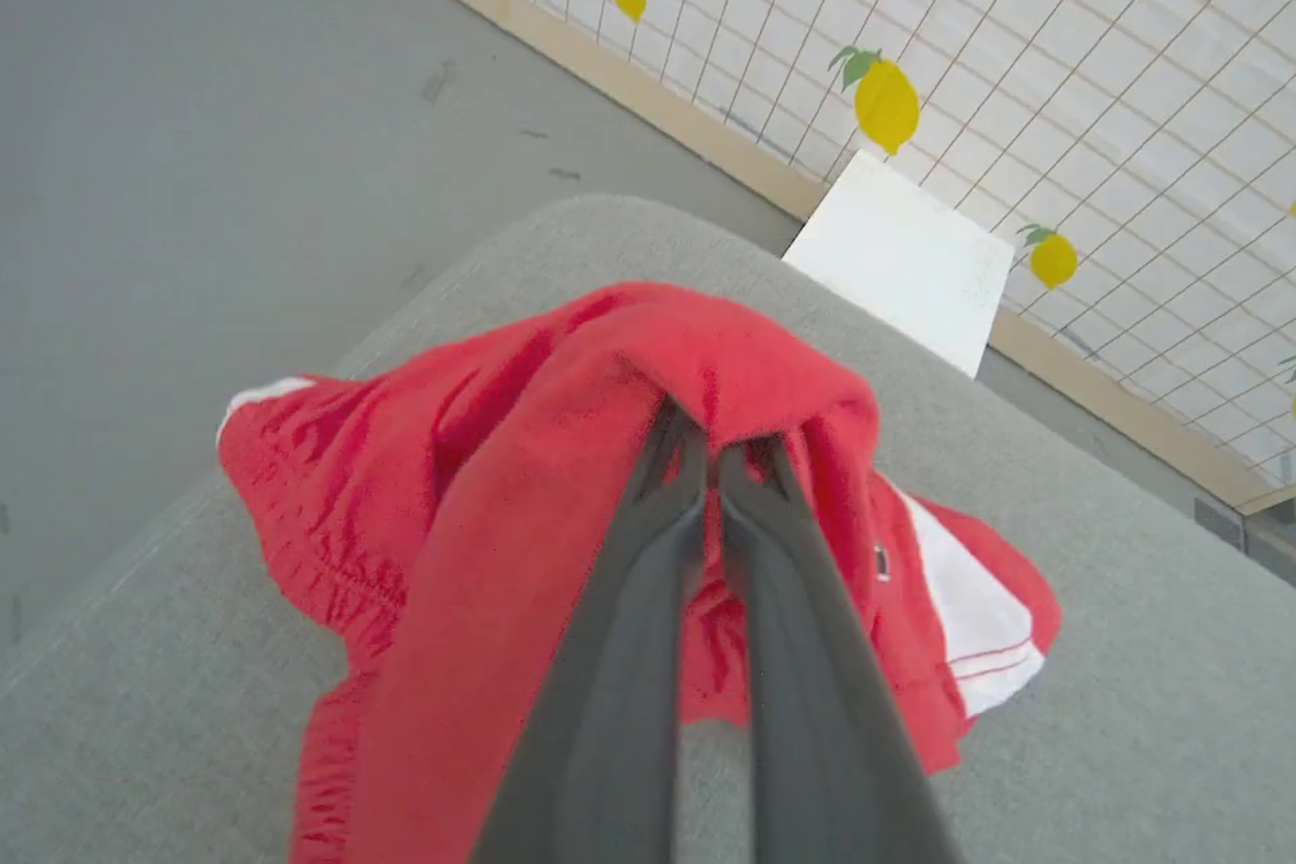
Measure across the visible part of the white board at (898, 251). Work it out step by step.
True size ≈ 21.5 cm
Endpoints: (821, 203), (995, 311)
Apparent size = √((995 - 821)² + (311 - 203)²) = 205 px
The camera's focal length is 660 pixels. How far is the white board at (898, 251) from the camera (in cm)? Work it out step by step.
Depth = focal length × true size / apparent size = 660 × 21.5 / 205 = 69.2 cm
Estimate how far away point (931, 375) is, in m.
0.322
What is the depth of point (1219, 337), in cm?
69.5
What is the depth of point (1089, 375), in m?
0.804
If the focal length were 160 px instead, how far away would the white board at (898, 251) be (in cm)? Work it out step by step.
Depth = focal length × true size / apparent size = 160 × 21.5 / 205 = 16.8 cm
